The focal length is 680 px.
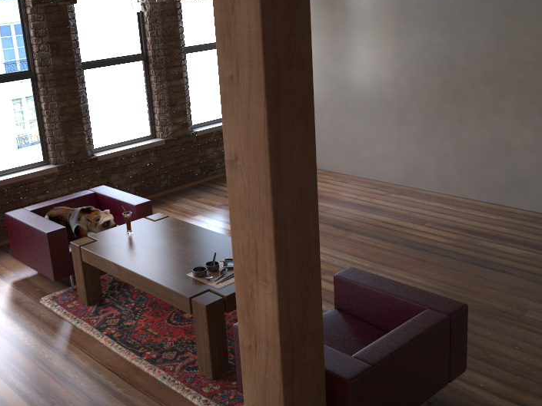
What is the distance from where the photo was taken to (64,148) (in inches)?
291

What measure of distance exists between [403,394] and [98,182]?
502cm

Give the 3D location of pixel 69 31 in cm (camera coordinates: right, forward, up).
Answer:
(-217, 716, 185)

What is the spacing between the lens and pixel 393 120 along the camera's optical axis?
810 cm

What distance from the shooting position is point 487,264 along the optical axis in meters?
6.00

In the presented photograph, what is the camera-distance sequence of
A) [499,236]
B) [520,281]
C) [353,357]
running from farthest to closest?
[499,236]
[520,281]
[353,357]

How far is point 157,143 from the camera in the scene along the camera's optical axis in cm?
823

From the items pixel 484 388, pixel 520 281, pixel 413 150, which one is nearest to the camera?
pixel 484 388

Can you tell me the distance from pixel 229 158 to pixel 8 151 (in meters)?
4.86

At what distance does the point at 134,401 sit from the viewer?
429cm

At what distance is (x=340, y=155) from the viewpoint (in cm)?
883

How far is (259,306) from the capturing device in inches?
124

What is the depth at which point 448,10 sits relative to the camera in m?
7.23

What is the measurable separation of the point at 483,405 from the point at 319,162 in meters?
5.33

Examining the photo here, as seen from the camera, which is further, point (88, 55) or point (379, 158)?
point (379, 158)

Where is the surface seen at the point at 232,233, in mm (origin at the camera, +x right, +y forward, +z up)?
(-178, 3148, -142)

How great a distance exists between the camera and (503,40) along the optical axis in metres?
6.90

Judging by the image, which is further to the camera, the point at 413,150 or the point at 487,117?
the point at 413,150

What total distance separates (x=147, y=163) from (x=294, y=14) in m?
5.65

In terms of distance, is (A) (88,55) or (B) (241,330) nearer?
(B) (241,330)

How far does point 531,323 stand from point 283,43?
3.24m

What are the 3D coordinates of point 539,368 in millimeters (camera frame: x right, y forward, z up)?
(1686, 4468, -1040)

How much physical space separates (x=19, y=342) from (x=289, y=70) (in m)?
3.38
